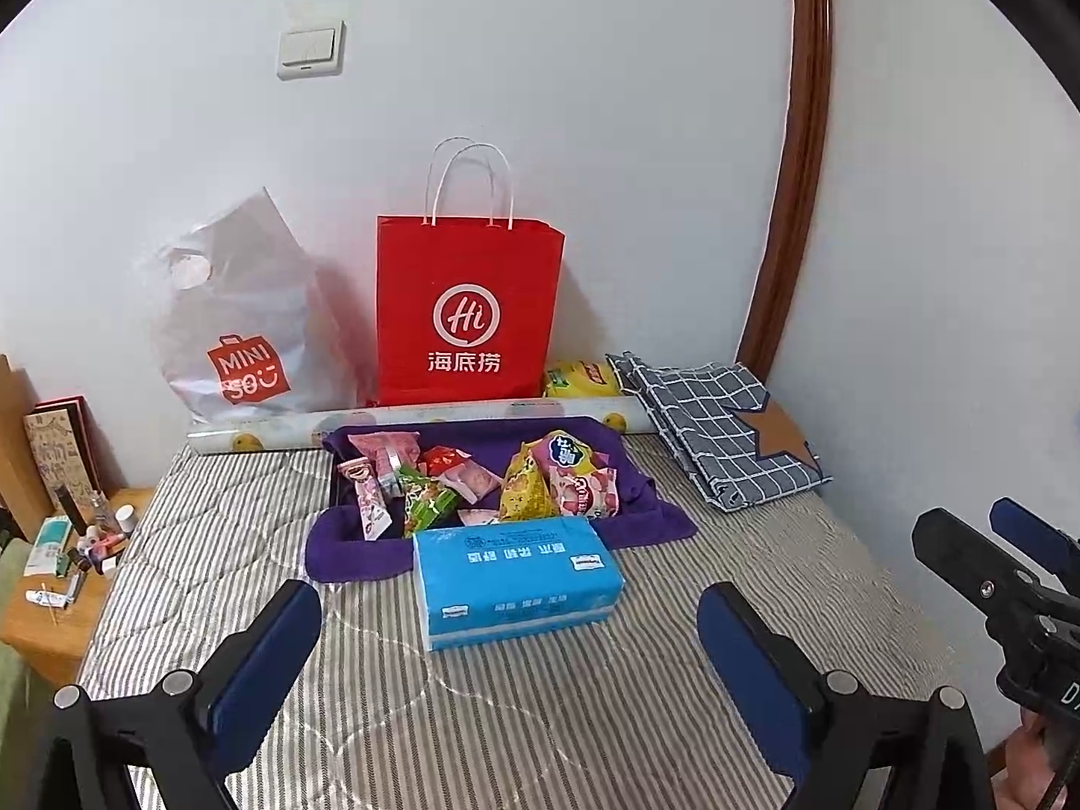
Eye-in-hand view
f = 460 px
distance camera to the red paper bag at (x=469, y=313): 56.2 centimetres
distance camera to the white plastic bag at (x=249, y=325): 44.9 centimetres
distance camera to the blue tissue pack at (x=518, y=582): 33.1 centimetres
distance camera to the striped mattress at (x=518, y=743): 27.4 centimetres
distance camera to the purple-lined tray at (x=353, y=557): 37.2 centimetres
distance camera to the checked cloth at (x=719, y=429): 63.2 centimetres
